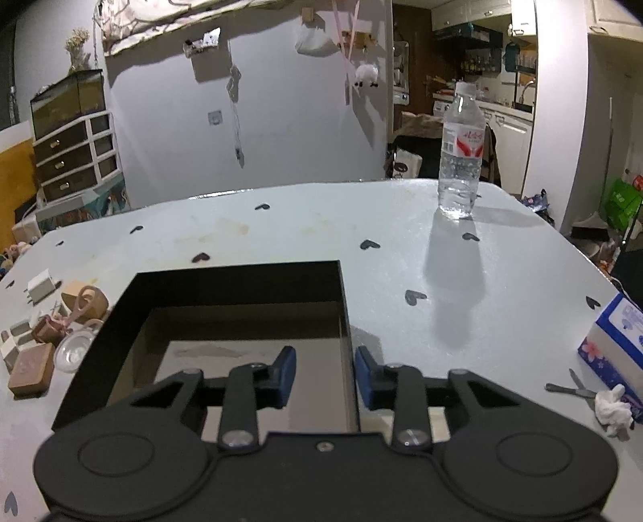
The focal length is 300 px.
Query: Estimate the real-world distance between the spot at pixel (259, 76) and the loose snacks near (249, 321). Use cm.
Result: I can't find the loose snacks in this picture.
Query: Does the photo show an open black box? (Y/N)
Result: Y
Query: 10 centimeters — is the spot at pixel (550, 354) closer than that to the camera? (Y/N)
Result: N
